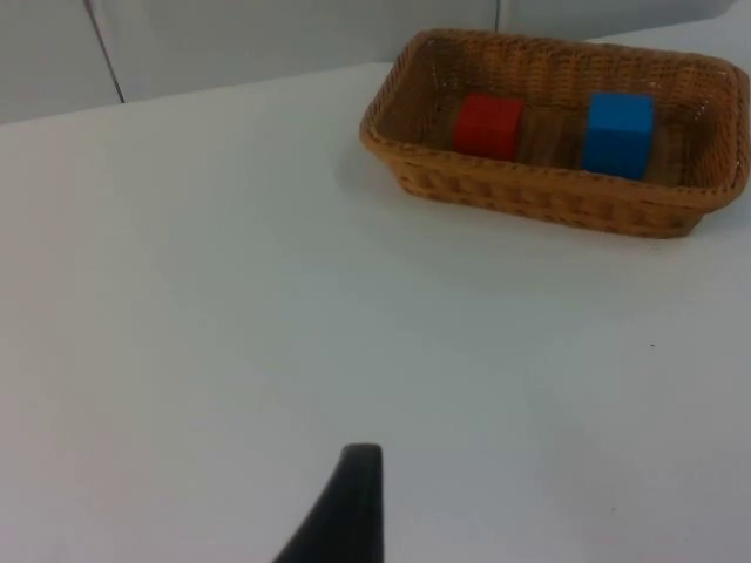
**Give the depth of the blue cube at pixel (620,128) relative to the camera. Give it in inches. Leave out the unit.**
22.3

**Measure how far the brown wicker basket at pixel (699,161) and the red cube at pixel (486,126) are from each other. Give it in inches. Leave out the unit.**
7.1

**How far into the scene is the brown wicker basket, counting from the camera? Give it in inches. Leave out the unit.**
23.4

